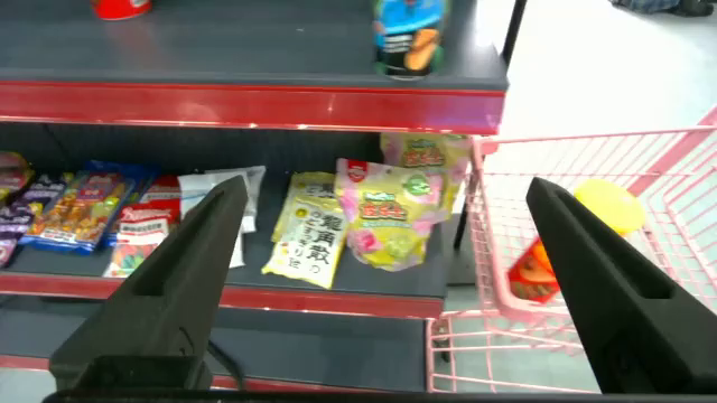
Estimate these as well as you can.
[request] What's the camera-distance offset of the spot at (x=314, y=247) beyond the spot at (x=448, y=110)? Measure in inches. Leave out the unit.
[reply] 13.7
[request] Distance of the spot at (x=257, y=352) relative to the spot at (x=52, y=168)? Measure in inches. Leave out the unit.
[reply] 26.9
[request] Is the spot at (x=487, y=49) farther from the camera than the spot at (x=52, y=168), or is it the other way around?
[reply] spot at (x=52, y=168)
